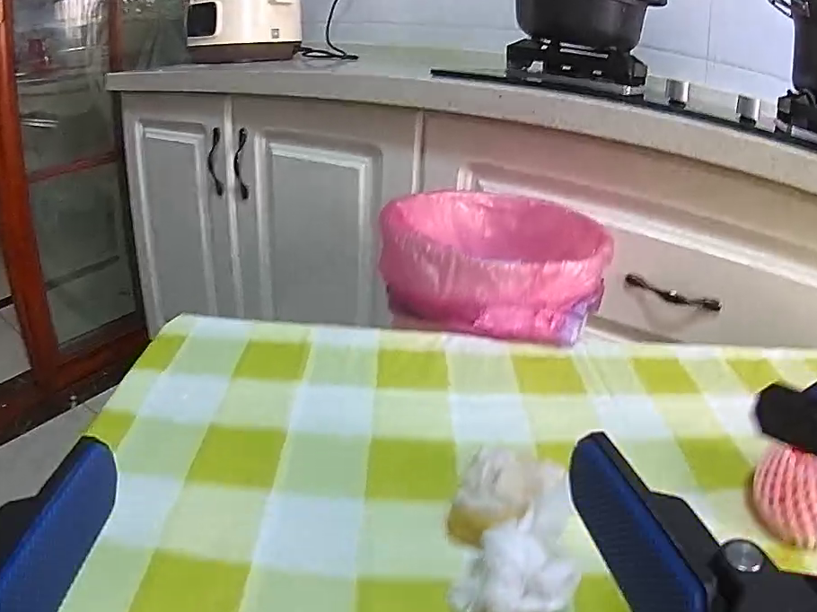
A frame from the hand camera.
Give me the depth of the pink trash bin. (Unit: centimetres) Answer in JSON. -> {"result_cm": 45.6}
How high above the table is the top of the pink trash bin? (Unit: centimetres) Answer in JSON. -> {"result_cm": 7.3}
